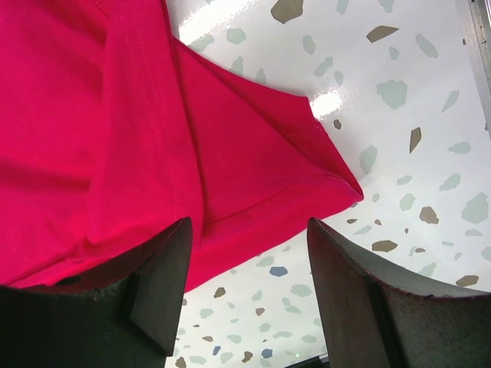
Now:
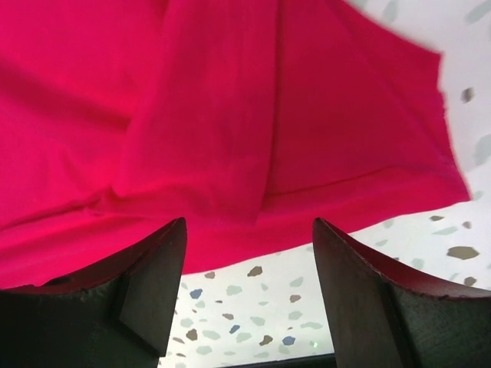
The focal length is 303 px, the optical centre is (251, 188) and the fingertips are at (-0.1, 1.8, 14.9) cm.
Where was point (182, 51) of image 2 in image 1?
[118, 125]
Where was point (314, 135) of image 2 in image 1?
[232, 170]
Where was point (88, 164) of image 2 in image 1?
[65, 222]
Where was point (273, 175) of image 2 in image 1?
[208, 206]
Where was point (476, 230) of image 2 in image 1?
[385, 225]
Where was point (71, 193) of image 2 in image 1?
[55, 248]
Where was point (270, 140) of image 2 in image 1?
[199, 180]
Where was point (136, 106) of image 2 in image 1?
[92, 171]
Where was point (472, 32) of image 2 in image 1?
[324, 81]
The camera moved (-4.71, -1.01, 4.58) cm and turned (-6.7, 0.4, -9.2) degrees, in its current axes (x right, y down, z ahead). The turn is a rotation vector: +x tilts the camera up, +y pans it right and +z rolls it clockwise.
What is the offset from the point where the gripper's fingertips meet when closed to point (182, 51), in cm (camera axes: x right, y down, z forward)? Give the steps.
Match in image 1: (118, 125)
Lens distortion: small
Corrected for the turn = (118, 125) rotated by (6.7, -0.4, 9.2) degrees = (126, 65)
Parallax in x = 126 - 182 = -56 px
Pixels from centre = 126 - 251 = -125 px
Depth = (focal length * move right - pixels from centre * move ahead) / parallax = (303 * (-4.71) - (-125) * 4.58) / (-56) = (-1427.13 - (-572.5)) / (-56) = -854.63 / (-56) = 15.3 cm
Right of the camera = (x - centre x) * depth / focal length = (182 - 251) * 15.3 / 303 = -3.5 cm
Down from the camera = (y - centre y) * depth / focal length = (51 - 188) * 15.3 / 303 = -6.9 cm
From the fingertips = (right, down, depth) - fingertips = (-3.5, -6.9, 15.3) - (-0.1, 1.8, 14.9) = (-3.4, -8.7, 0.4) cm
Between the fingers? no
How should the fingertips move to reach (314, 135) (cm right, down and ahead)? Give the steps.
Match in image 1: (232, 170)
Lens distortion: small
Corrected for the turn = (232, 170) rotated by (6.7, -0.4, 9.2) degrees = (236, 131)
Parallax in x = 236 - 314 = -78 px
Pixels from centre = 236 - 251 = -15 px
Depth = (focal length * move right - pixels from centre * move ahead) / parallax = (303 * (-4.71) - (-15) * 4.58) / (-78) = (-1427.13 - (-68.7)) / (-78) = -1358.43 / (-78) = 17.4 cm
Right of the camera = (x - centre x) * depth / focal length = (314 - 251) * 17.4 / 303 = 3.6 cm
Down from the camera = (y - centre y) * depth / focal length = (135 - 188) * 17.4 / 303 = -3.0 cm
From the fingertips = (right, down, depth) - fingertips = (3.6, -3.0, 17.4) - (-0.1, 1.8, 14.9) = (3.7, -4.8, 2.5) cm
Between the fingers? no
